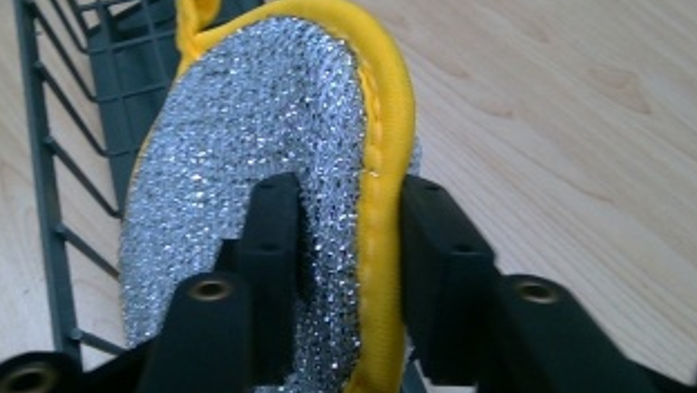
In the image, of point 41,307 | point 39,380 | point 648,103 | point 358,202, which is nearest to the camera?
point 39,380

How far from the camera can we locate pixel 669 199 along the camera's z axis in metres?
0.25

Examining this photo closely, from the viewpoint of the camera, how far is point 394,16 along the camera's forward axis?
0.29 metres

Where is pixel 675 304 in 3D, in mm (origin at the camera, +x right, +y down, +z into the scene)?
(146, 49, 230)

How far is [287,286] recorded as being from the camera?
0.239ft

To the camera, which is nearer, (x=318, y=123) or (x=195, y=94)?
(x=318, y=123)

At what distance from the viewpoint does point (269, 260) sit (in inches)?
2.81

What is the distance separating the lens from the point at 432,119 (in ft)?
0.85

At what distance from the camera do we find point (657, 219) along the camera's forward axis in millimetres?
248

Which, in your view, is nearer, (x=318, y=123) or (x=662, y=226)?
(x=318, y=123)

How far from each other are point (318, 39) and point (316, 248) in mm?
42

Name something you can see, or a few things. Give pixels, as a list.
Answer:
- basket (72,112)

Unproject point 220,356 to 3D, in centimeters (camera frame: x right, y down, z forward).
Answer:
(-1.5, 1.9, 5.6)

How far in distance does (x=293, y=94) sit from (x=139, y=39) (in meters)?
0.19

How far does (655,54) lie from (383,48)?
27.0cm

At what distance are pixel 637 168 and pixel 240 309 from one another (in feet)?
0.84

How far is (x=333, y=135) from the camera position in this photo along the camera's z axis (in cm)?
9.3

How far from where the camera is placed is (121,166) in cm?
22.8
